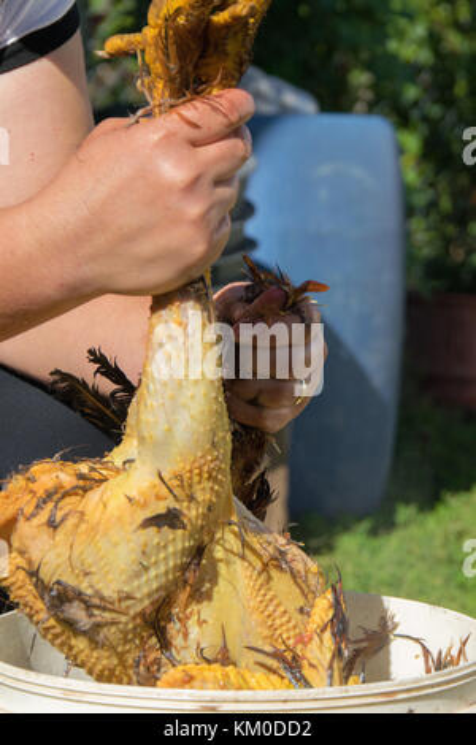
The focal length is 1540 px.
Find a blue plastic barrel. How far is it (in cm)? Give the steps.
Position in the image: (362, 301)
Edge pixels: (324, 114), (356, 514)
Span in the image = sqrt((356 - 324)**2 + (514 - 114)**2) = 401 px
Actual span ~ 78.0 cm
Depth = focal length * actual span / span in the image = 1540 * 78.0 / 401 = 299.6 cm
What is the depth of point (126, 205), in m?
1.187
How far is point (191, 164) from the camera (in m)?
1.183
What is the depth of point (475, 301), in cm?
386.1
